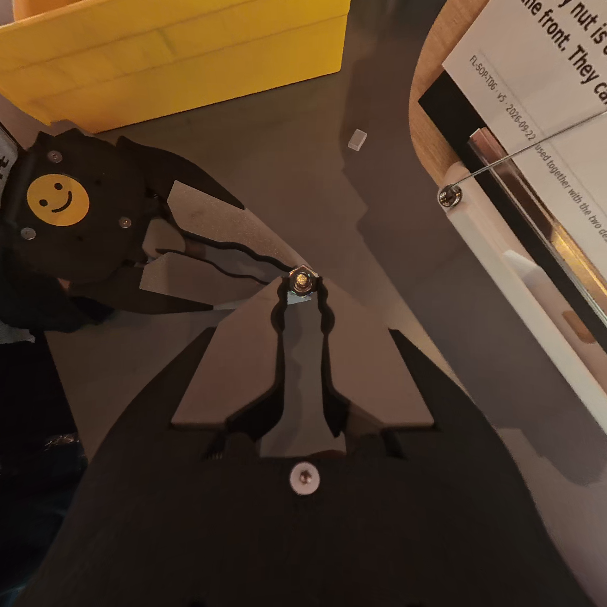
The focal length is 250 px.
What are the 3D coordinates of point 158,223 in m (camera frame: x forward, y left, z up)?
(0.156, 0.089, 0.049)

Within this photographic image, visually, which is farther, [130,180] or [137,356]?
[137,356]

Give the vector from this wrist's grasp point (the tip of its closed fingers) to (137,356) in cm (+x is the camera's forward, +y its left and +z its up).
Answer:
(10.0, 16.5, -6.6)

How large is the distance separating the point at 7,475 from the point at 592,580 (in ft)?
1.751

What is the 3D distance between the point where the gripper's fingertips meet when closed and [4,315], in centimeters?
27.9

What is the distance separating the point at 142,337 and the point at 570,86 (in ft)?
1.082

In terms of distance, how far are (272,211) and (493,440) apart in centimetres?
23.3

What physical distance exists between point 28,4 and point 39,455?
0.449 meters

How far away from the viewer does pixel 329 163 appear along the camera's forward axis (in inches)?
9.50

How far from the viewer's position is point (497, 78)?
0.384 feet

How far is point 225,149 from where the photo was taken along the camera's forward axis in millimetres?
254

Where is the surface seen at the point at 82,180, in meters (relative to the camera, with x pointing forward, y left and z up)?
(0.129, 0.113, 0.062)

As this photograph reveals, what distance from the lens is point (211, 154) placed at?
25.5 cm

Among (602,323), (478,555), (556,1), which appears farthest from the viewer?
(602,323)

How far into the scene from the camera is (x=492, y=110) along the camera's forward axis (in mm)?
123

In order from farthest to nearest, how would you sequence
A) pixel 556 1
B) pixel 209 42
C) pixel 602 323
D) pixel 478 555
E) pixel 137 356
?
pixel 137 356, pixel 209 42, pixel 602 323, pixel 556 1, pixel 478 555

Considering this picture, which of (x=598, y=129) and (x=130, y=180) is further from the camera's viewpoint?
(x=130, y=180)

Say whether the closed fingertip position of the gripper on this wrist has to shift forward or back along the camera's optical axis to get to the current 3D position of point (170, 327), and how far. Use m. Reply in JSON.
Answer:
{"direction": "forward", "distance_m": 0.098}

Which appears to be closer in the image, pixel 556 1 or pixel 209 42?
pixel 556 1

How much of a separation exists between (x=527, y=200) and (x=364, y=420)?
0.138 m

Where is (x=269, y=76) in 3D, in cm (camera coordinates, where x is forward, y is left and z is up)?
(23.5, 3.1, 20.9)

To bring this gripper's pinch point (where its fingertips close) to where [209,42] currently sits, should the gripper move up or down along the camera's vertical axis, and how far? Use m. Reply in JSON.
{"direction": "up", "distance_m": 0.186}

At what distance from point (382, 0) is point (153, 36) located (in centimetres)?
21.5

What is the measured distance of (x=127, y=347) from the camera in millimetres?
255

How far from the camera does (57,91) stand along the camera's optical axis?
0.213 m

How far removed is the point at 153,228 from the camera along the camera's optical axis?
155mm

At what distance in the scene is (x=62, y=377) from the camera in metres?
0.260
